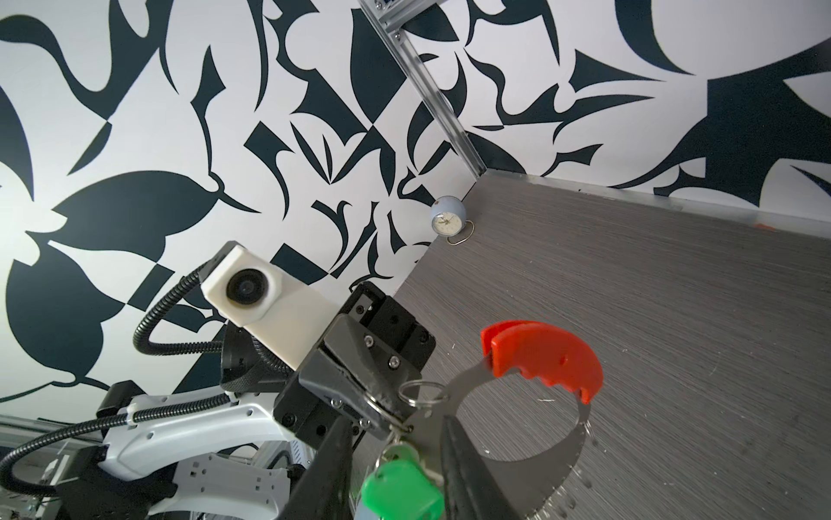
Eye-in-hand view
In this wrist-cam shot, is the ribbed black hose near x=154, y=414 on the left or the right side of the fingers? left
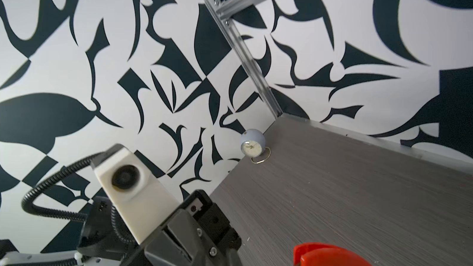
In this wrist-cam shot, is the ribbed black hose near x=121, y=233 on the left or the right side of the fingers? left
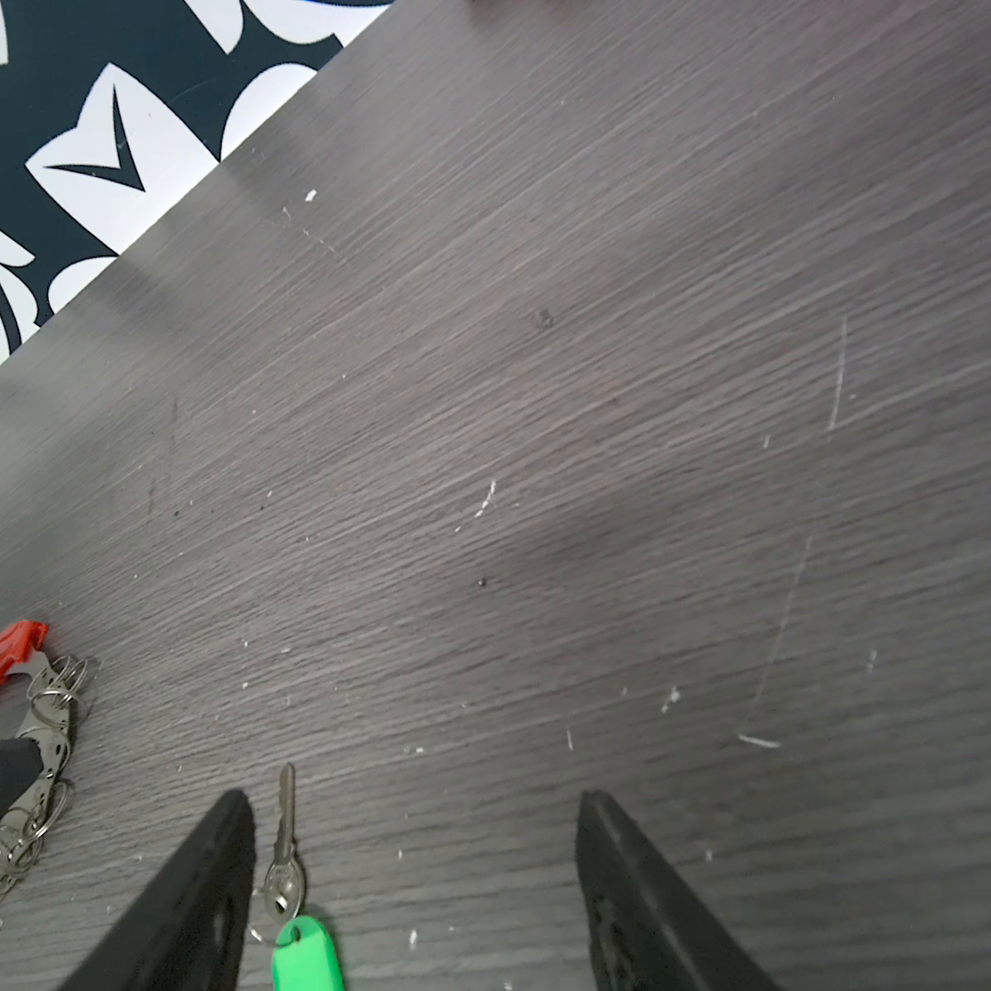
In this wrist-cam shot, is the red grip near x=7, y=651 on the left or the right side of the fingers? left
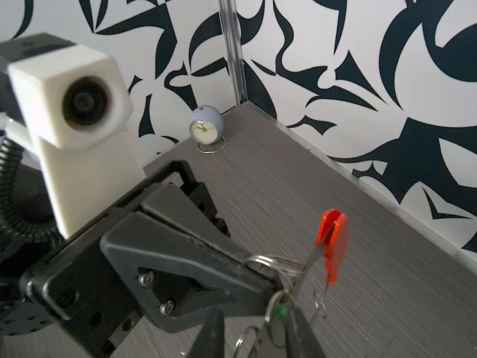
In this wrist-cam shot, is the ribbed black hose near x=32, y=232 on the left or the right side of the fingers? left
